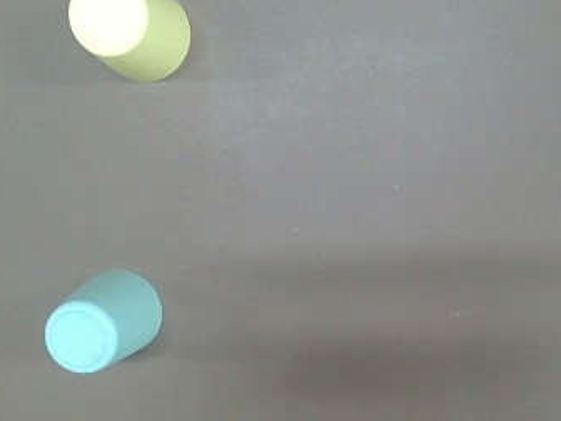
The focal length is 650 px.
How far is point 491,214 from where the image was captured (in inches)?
20.74

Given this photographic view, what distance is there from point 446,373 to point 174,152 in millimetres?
299

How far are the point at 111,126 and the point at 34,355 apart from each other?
216mm

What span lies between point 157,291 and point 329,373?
165mm

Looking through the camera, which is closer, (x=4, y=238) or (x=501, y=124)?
(x=501, y=124)

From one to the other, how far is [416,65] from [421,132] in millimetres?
54

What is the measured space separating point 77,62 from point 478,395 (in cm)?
44.2

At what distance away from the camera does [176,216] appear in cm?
56.0

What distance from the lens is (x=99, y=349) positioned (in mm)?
489

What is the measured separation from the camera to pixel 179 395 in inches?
22.60

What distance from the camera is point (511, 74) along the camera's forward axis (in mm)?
515

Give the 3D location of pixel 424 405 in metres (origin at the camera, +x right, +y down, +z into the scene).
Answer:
(0.126, 0.170, 0.548)

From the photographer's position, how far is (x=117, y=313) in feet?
1.641

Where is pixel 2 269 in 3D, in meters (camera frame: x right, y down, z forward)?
(-0.242, 0.053, 0.582)

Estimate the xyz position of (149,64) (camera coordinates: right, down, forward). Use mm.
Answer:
(-99, -111, 508)

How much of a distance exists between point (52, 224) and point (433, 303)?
334mm

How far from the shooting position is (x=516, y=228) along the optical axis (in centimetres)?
52.5

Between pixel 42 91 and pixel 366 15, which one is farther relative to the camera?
pixel 42 91

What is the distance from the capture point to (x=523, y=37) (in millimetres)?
511

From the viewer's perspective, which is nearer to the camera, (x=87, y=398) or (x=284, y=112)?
(x=284, y=112)

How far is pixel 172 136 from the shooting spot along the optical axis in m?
0.553
